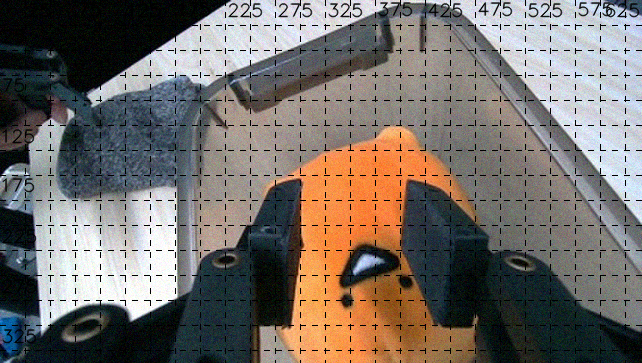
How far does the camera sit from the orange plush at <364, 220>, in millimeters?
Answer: Close to 150 mm.
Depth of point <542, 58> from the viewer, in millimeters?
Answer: Close to 293 mm.
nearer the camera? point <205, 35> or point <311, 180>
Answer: Point <311, 180> is closer to the camera.
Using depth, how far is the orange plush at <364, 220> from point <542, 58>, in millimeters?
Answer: The distance is about 263 mm.
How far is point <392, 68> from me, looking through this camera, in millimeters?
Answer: Around 205 mm.
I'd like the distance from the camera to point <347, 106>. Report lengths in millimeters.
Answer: Estimated at 228 mm.
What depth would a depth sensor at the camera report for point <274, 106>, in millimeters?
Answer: The depth is 213 mm.
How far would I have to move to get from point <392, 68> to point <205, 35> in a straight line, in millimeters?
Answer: About 345 mm.
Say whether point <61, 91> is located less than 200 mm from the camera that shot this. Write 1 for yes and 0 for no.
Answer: 0
